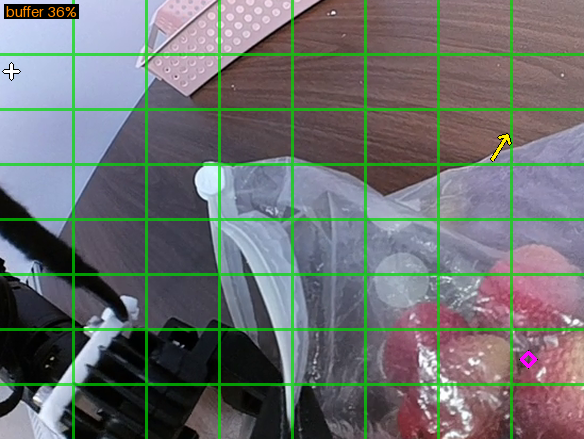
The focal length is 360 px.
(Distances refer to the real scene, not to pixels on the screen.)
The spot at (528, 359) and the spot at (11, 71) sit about 73 centimetres from each other.
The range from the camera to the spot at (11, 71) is 45 centimetres.
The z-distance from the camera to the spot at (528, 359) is 11 centimetres.
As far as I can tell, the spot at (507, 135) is 19 centimetres from the camera.
